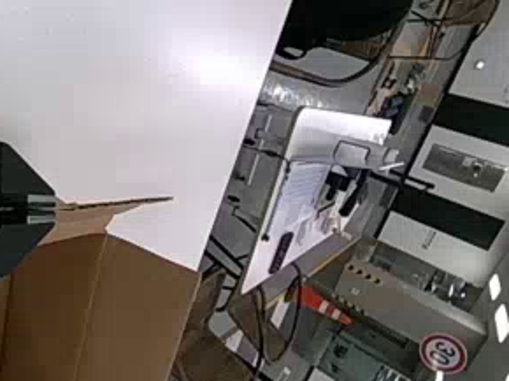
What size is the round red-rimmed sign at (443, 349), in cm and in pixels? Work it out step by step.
Actual span ≈ 44.1 cm
Opposite edges: (443, 334), (443, 373)
Apparent span = 373 - 334 = 39 px
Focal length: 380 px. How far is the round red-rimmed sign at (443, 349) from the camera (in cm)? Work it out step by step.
Depth = focal length · actual span / apparent span = 380 · 44.1 / 39 = 429.7 cm
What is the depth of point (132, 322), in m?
0.266
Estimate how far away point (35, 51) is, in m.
0.273
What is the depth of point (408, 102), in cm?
465.0
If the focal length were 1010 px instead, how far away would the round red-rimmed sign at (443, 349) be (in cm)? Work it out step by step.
Depth = focal length · actual span / apparent span = 1010 · 44.1 / 39 = 1142.1 cm
